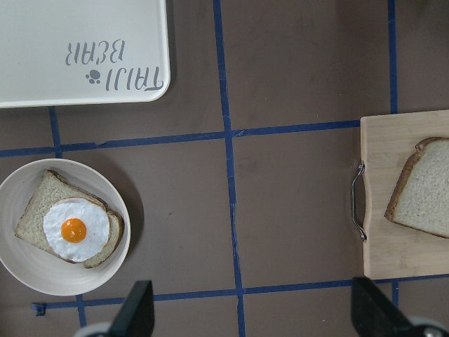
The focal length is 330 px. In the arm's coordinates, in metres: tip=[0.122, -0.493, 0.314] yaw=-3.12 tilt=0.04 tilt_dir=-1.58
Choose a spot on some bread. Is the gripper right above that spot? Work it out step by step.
Bread: pixel (418, 206)
Spot straight below the gripper: (234, 193)
Error right in the image ≈ 0.253 m
Error up in the image ≈ -0.019 m
Image right, in the arm's axes = (cos(yaw), sin(yaw)) = (cos(-3.12), sin(-3.12)) = (-1.000, -0.022)
Image up, in the arm's axes = (-sin(yaw), cos(yaw)) = (0.022, -1.000)
Move = error right * image right + error up * image up = 0.253 * (-1.000, -0.022) + (-0.019) * (0.022, -1.000) = (-0.253, 0.013) m
New position = tip + move = (0.122, -0.493) + (-0.253, 0.013) = (-0.131, -0.480) m
Length of the move = sqrt((-0.253)^2 + 0.013^2) = 0.253 m
Lined up (within 0.02 m)? 0.253 >= 0.02, so no
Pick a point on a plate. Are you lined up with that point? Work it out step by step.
Plate: pixel (43, 272)
Spot straight below the gripper: (234, 193)
Error right in the image ≈ -0.282 m
Error up in the image ≈ -0.108 m
Image right, in the arm's axes = (cos(yaw), sin(yaw)) = (cos(-3.12), sin(-3.12)) = (-1.000, -0.022)
Image up, in the arm's axes = (-sin(yaw), cos(yaw)) = (0.022, -1.000)
Move = error right * image right + error up * image up = -0.282 * (-1.000, -0.022) + (-0.108) * (0.022, -1.000) = (0.280, 0.114) m
New position = tip + move = (0.122, -0.493) + (0.280, 0.114) = (0.402, -0.379) m
Length of the move = sqrt(0.280^2 + 0.114^2) = 0.302 m
Lined up (within 0.02 m)? 0.302 >= 0.02, so no
